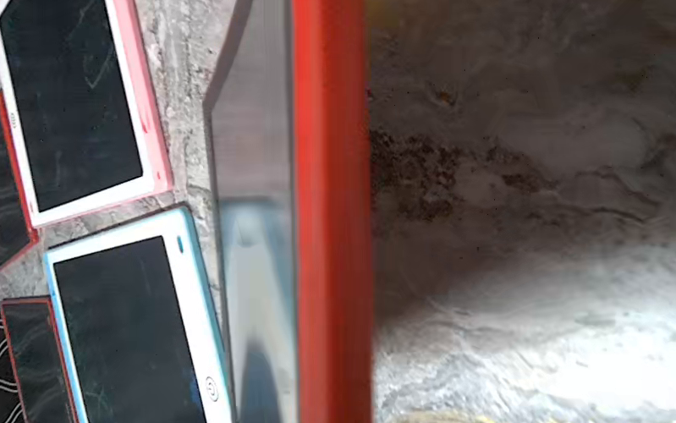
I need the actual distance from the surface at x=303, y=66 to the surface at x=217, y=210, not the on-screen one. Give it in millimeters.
Just about 222mm.
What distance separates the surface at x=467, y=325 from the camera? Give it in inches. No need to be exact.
Maybe 7in.
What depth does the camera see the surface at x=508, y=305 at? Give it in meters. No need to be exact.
About 0.17m from the camera.
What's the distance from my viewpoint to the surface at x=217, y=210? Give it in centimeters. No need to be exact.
The surface at x=217, y=210 sits about 27cm away.
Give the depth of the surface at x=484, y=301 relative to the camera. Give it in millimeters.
Maybe 176mm.
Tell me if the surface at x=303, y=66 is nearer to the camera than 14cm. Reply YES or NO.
YES.
